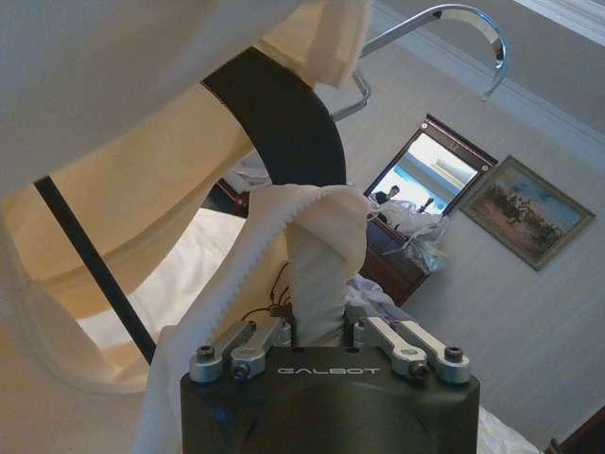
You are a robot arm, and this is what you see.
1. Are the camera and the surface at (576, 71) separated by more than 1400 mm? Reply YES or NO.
YES.
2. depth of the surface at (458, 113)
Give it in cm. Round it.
Approximately 336 cm.
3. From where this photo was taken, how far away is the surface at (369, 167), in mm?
Approximately 3598 mm.
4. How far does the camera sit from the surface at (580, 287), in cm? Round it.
Approximately 293 cm.
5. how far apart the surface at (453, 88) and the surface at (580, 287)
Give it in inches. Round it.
Approximately 79 in.
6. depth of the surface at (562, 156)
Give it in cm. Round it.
Approximately 305 cm.
